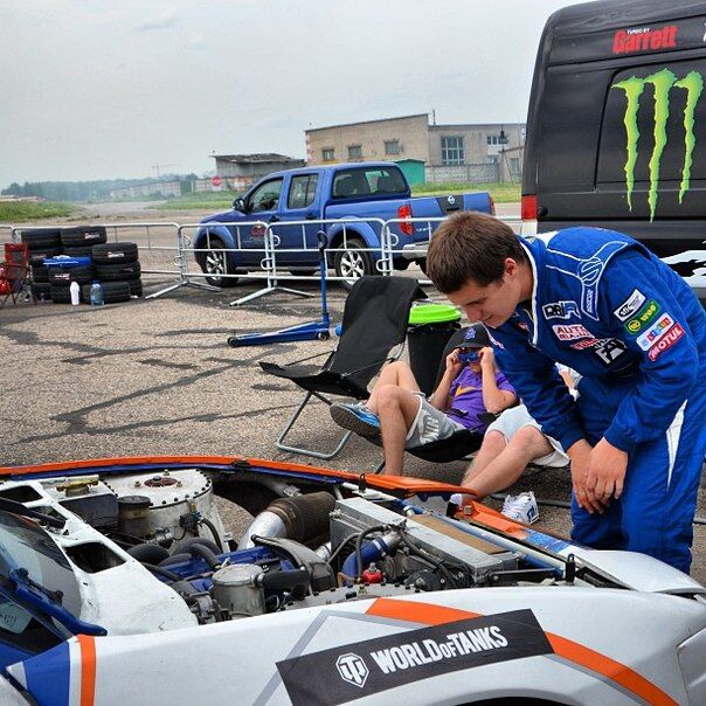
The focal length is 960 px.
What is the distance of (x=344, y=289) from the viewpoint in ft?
46.6

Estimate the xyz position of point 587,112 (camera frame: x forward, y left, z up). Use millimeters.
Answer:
(6363, -1548, 1586)

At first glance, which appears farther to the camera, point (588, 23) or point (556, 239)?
point (588, 23)

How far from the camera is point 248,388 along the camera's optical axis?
8.16 m

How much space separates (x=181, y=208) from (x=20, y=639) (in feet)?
214

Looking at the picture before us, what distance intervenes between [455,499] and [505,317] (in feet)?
2.54

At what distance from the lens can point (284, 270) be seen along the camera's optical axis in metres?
15.5

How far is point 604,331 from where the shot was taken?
116 inches

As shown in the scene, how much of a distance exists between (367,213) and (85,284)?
4.57m

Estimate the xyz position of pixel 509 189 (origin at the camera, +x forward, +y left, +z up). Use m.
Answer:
(51.75, -8.38, 8.76)

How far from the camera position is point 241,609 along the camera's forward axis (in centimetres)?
245

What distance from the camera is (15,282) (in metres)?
15.0

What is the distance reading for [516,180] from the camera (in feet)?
198

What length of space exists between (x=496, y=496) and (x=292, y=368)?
1902 millimetres

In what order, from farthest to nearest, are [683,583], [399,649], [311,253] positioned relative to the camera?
1. [311,253]
2. [683,583]
3. [399,649]

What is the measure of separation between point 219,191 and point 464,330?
6602 centimetres

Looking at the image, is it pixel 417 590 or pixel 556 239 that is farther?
pixel 556 239

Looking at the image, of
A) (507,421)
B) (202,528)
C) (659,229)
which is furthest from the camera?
(659,229)

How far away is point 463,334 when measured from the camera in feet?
18.8

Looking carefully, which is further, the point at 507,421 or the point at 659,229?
the point at 659,229

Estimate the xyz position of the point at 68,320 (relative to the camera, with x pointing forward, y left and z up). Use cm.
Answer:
(1295, 382, 43)

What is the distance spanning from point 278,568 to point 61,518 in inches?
26.4

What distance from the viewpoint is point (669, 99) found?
5934 millimetres
